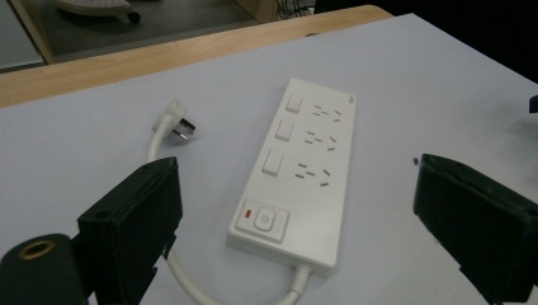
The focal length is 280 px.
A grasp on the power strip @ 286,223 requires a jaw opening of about 8 cm.
